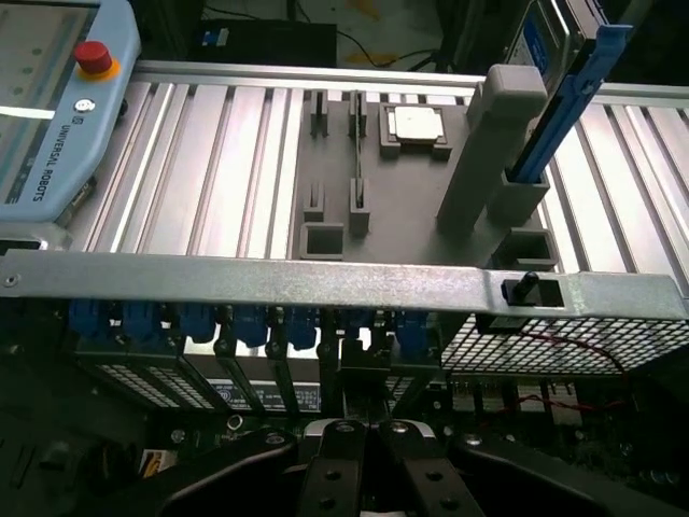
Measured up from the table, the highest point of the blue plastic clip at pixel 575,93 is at 0.16 m.
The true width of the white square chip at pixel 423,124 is 0.05 m.
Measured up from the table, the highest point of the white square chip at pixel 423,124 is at 0.02 m.
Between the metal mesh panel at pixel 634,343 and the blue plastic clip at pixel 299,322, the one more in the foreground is the blue plastic clip.
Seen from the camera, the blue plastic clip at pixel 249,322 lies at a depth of 0.16 m.
